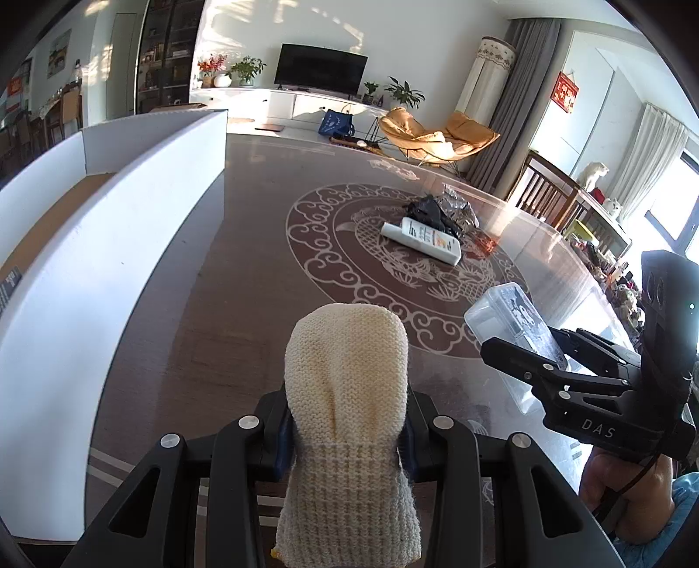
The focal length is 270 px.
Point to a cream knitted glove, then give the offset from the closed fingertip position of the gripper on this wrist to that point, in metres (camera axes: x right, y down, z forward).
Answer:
(347, 393), offset (0.002, -0.005, -0.046)

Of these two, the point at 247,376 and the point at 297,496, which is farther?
the point at 247,376

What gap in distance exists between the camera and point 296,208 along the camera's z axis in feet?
1.051

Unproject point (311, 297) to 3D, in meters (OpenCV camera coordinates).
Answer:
(-0.027, -0.005, 0.231)

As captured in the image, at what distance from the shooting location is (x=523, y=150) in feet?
5.830

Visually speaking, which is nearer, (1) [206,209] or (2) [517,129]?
(1) [206,209]

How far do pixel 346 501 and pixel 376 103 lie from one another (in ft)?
10.198

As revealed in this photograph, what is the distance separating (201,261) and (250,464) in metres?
0.214

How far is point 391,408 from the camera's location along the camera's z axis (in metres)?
0.082

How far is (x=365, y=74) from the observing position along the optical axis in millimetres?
2010

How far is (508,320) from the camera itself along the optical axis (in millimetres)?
150

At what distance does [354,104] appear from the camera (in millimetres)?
2147

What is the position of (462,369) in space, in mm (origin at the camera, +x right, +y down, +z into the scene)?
(106, 59, 219)

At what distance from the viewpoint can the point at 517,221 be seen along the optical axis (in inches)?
22.10

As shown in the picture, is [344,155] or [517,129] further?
[517,129]

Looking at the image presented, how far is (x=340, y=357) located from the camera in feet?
0.297

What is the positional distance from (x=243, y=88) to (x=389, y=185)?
8.883 ft

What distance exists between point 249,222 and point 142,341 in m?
0.174
